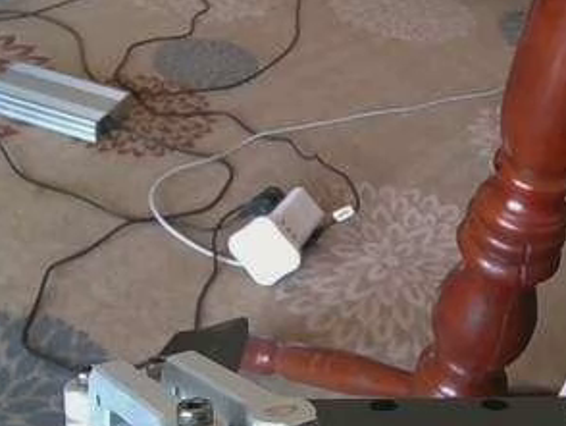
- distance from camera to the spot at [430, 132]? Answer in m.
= 1.697
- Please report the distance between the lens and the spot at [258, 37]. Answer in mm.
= 1951
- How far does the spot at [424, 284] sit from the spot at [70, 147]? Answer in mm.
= 727
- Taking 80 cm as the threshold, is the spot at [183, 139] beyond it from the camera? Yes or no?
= yes
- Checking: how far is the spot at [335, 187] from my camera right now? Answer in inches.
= 59.3
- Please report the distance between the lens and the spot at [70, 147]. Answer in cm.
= 151.8
